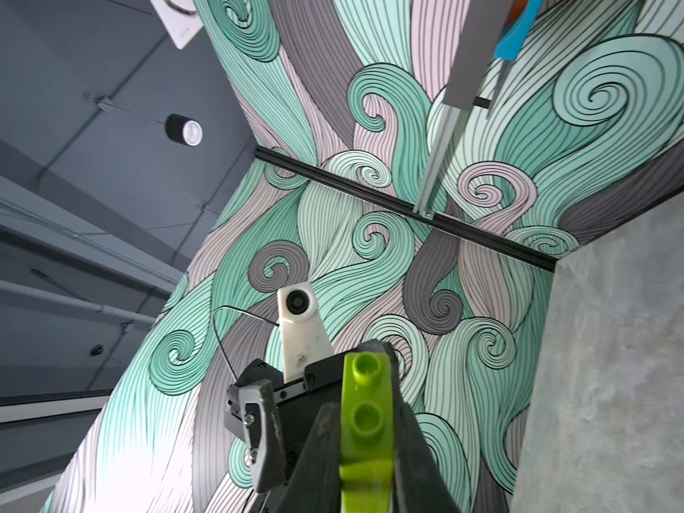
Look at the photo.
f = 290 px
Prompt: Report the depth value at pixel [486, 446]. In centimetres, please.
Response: 64.9 centimetres.

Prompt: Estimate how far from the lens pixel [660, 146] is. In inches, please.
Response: 15.6 inches.

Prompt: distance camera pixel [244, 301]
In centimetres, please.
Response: 83.2 centimetres.

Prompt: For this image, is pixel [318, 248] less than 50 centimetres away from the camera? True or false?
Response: False.

